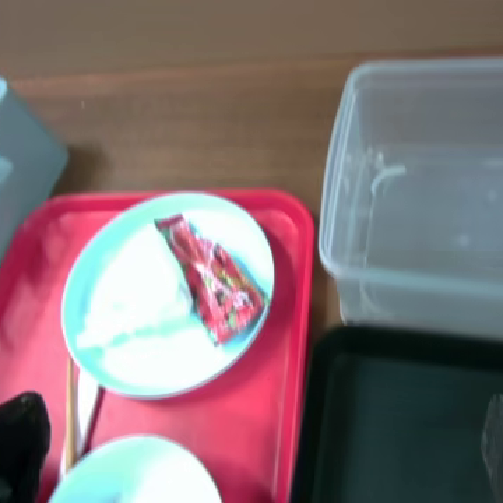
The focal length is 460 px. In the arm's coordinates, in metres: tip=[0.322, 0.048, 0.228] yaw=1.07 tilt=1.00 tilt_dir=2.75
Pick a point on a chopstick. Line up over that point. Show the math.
Chopstick: pixel (71, 383)
Going straight down, the gripper lands at: (328, 498)
Error right in the image ≈ -0.200 m
Error up in the image ≈ 0.082 m
Image right, in the arm's axes = (cos(yaw), sin(yaw)) = (cos(1.07), sin(1.07)) = (0.480, 0.877)
Image up, in the arm's axes = (-sin(yaw), cos(yaw)) = (-0.877, 0.480)
Move = error right × image right + error up × image up = -0.200 × (0.480, 0.877) + 0.082 × (-0.877, 0.480) = (-0.168, -0.136) m
New position = tip + move = (0.322, 0.048) + (-0.168, -0.136) = (0.154, -0.088) m
Distance to move = √((-0.168)² + (-0.136)²) = 0.216 m
Lined up already (within 0.02 m)? 0.216 ≥ 0.02, so no
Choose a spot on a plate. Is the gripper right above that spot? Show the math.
Plate: pixel (155, 365)
Going straight down, the gripper lands at: (328, 498)
Error right in the image ≈ -0.130 m
Error up in the image ≈ 0.093 m
Image right, in the arm's axes = (cos(yaw), sin(yaw)) = (cos(1.07), sin(1.07)) = (0.480, 0.877)
Image up, in the arm's axes = (-sin(yaw), cos(yaw)) = (-0.877, 0.480)
Move = error right × image right + error up × image up = -0.130 × (0.480, 0.877) + 0.093 × (-0.877, 0.480) = (-0.144, -0.069) m
New position = tip + move = (0.322, 0.048) + (-0.144, -0.069) = (0.178, -0.021) m
Distance to move = √((-0.144)² + (-0.069)²) = 0.160 m
Lined up (within 0.02 m)? 0.160 ≥ 0.02, so no
